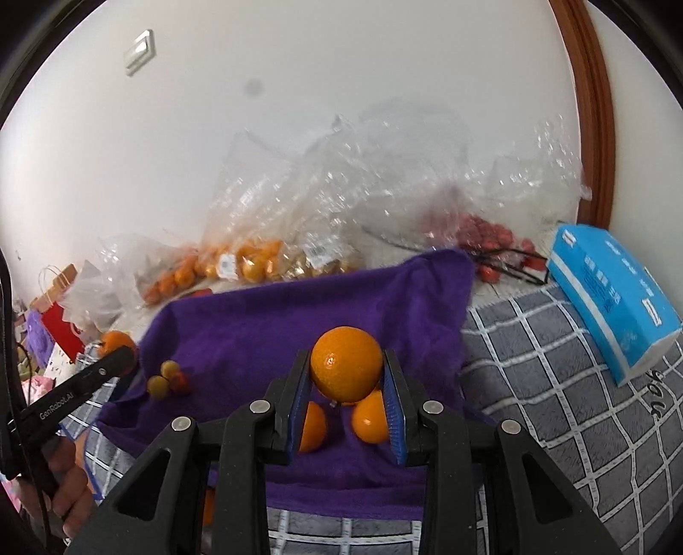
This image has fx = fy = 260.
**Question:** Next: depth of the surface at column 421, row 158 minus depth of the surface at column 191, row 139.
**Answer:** -14.3 cm

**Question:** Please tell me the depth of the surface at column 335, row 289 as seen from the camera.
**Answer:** 27.1 cm

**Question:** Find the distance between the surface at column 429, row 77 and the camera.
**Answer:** 27.6 cm

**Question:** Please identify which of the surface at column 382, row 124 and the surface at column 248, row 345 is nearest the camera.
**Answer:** the surface at column 382, row 124

